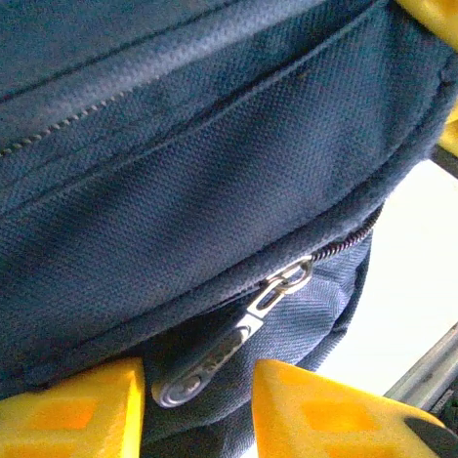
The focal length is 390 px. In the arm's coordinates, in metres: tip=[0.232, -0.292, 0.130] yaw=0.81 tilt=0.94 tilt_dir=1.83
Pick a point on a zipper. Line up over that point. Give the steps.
Zipper: pixel (189, 375)
Where the gripper would land: (199, 377)
Gap right in the picture ≈ -0.008 m
Gap up in the picture ≈ 0.002 m
Picture right, in the arm's axes = (cos(yaw), sin(yaw)) = (cos(0.81), sin(0.81)) = (0.689, 0.724)
Picture up, in the arm's axes = (-sin(yaw), cos(yaw)) = (-0.724, 0.689)
Move = gap right × picture right + gap up × picture up = -0.008 × (0.689, 0.724) + 0.002 × (-0.724, 0.689) = (-0.007, -0.004) m
Goal = tip + move = (0.232, -0.292) + (-0.007, -0.004) = (0.225, -0.296) m
Length of the move = √((-0.007)² + (-0.004)²) = 0.008 m
Lined up already (within 0.02 m)? 0.008 < 0.02, so yes
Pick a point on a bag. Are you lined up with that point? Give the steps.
Bag: pixel (109, 165)
Where the gripper would land: (199, 377)
Gap right in the picture ≈ -0.036 m
Gap up in the picture ≈ 0.036 m
Picture right, in the arm's axes = (cos(yaw), sin(yaw)) = (cos(0.81), sin(0.81)) = (0.689, 0.724)
Picture up, in the arm's axes = (-sin(yaw), cos(yaw)) = (-0.724, 0.689)
Move = gap right × picture right + gap up × picture up = -0.036 × (0.689, 0.724) + 0.036 × (-0.724, 0.689) = (-0.051, -0.001) m
Goal = tip + move = (0.232, -0.292) + (-0.051, -0.001) = (0.181, -0.293) m
Length of the move = √((-0.051)² + (-0.001)²) = 0.051 m
Lined up (within 0.02 m)? 0.051 ≥ 0.02, so no
